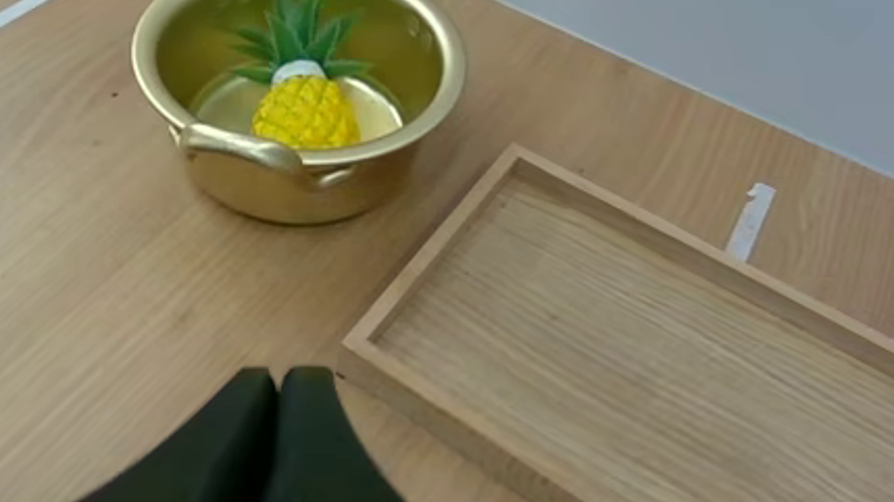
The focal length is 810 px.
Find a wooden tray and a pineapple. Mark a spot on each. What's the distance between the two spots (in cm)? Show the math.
Wooden tray: pixel (807, 478), depth ≈ 34.2 cm
Pineapple: pixel (307, 111), depth ≈ 39.1 cm
Offset across the image ≈ 26.9 cm
Depth offset = 39.1 - 34.2 = 4.9 cm
Total distance = √(offset across the image² + depth offset²) = √(26.9² + 4.9²) = 27.3 cm
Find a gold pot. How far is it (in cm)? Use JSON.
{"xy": [186, 55], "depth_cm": 44.1}
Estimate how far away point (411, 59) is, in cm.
45.3
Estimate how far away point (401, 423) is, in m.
0.35
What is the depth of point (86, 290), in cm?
38.2
